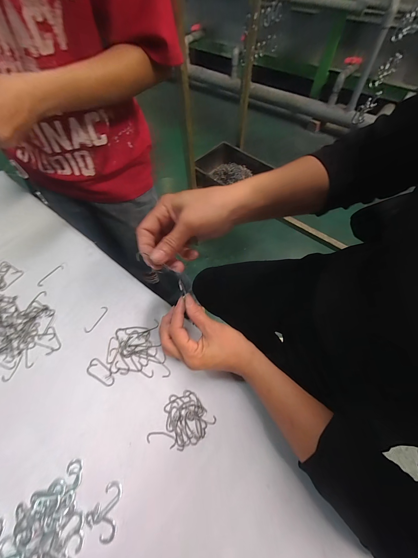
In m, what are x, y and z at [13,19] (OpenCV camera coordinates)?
(-0.253, -0.336, 0.300)

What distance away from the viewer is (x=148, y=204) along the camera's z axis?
61.3 centimetres

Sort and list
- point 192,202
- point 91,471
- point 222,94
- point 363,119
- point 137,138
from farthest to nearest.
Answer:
point 222,94 > point 363,119 > point 137,138 > point 91,471 > point 192,202

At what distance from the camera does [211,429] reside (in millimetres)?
286

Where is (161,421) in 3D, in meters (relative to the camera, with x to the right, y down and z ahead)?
(-0.060, 0.179, 0.292)

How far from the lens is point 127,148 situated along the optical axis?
1.684ft

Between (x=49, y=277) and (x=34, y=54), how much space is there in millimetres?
325

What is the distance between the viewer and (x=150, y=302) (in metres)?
0.373

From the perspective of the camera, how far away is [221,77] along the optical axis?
7.314ft

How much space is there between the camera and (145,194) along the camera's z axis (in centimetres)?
59.9

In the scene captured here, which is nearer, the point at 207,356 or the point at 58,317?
the point at 207,356

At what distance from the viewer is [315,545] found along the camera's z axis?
9.18 inches

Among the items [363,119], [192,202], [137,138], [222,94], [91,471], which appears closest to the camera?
[192,202]

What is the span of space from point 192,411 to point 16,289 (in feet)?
1.146

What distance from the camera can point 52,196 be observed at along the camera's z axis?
1.961 ft

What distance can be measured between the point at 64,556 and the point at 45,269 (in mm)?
373

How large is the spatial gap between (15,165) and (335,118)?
2344 millimetres

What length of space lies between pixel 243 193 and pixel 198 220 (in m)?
0.062

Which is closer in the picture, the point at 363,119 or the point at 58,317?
the point at 58,317

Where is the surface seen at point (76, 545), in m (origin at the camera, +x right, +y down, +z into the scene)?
(-0.136, 0.274, 0.238)

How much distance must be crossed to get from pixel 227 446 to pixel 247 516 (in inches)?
2.55

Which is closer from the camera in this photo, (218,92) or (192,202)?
(192,202)

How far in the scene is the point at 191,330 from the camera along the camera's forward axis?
13.60 inches
